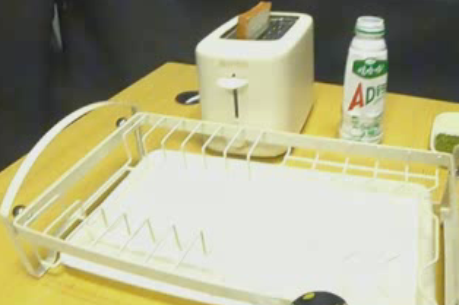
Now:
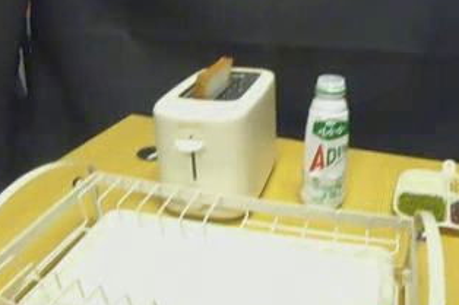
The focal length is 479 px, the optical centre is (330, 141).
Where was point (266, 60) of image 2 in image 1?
[303, 5]
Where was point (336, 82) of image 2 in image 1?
[375, 22]
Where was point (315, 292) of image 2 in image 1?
[356, 227]
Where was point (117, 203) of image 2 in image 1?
[160, 142]
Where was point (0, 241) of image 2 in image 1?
[45, 181]
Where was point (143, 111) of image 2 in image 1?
[182, 56]
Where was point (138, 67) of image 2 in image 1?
[175, 17]
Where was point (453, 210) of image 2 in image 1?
out of view
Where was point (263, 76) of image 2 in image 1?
[302, 19]
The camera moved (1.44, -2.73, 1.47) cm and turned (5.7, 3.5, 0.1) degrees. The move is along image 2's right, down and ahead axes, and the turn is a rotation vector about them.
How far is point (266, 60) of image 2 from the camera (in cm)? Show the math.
Match in image 1: (303, 5)
Lens distortion: too large to triangulate
Depth ≈ 95.9 cm
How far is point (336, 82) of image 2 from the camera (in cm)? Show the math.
Match in image 1: (375, 22)
Lens distortion: too large to triangulate
Depth ≈ 58.2 cm
